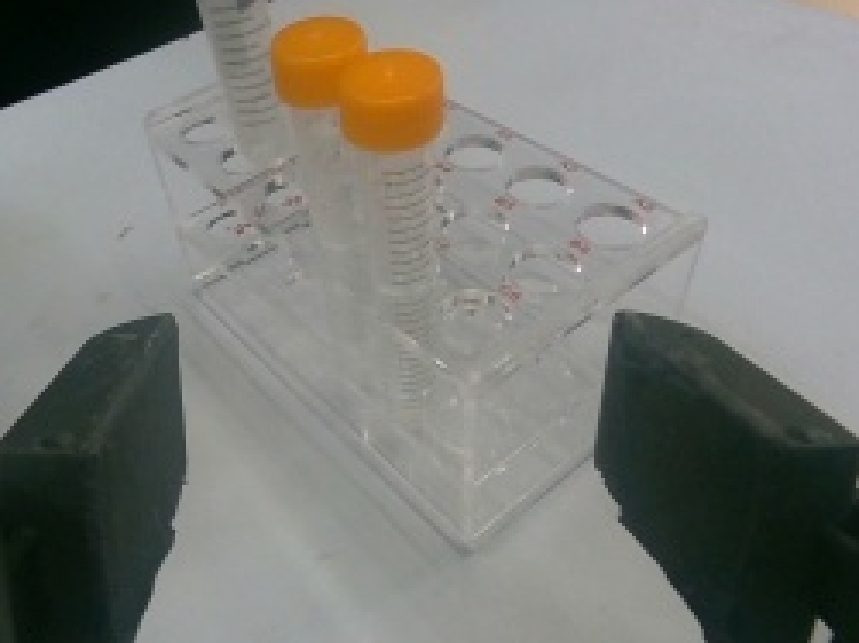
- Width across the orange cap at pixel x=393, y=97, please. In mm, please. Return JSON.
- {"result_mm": 19}
